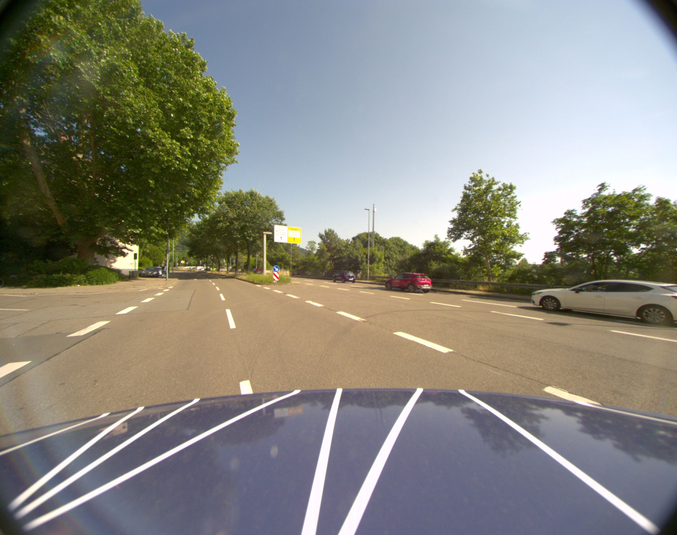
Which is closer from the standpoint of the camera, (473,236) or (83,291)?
(83,291)

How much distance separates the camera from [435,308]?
34.8ft

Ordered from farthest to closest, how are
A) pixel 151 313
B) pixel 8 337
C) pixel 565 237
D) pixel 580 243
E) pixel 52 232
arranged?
1. pixel 52 232
2. pixel 565 237
3. pixel 580 243
4. pixel 151 313
5. pixel 8 337

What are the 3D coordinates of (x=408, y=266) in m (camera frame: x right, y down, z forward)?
(8.55, -0.45, 29.40)

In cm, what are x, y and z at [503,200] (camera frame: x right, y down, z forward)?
(1397, -597, 2029)

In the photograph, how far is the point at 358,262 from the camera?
40.2 meters

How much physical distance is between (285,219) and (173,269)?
87.5 ft

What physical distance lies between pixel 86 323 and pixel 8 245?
20.8m

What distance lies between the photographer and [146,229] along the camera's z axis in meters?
18.7

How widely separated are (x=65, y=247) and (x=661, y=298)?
36.3 metres

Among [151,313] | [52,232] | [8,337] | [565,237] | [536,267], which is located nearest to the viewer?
[8,337]

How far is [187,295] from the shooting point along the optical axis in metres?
14.0

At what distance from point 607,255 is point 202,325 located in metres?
21.7

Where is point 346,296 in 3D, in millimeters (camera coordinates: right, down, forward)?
(397, 1561, 13941)

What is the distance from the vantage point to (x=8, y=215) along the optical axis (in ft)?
52.0

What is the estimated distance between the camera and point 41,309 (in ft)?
30.4

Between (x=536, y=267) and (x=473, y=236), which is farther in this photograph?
(x=473, y=236)

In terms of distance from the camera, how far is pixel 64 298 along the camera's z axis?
12634 mm

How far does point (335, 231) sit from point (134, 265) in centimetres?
3179

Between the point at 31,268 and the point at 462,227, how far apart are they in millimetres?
33510

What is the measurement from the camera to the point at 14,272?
18894 millimetres

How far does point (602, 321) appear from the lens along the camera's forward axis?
8636 millimetres

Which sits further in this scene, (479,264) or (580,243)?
(479,264)
